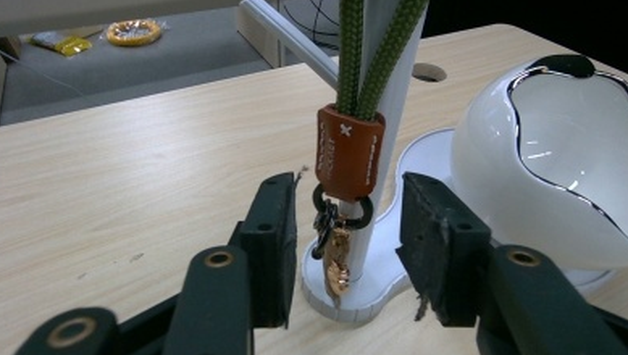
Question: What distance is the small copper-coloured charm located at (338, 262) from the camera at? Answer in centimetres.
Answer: Around 16.9 centimetres.

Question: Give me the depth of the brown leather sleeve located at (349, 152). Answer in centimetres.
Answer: About 12.3 centimetres from the camera.

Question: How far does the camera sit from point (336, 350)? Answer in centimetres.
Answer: I'd say 19.8 centimetres.

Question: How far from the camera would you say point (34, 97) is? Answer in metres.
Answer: 1.351 metres, roughly.

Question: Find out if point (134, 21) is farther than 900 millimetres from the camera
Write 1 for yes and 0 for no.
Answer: 1

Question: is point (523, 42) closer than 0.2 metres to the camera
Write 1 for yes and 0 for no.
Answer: 0

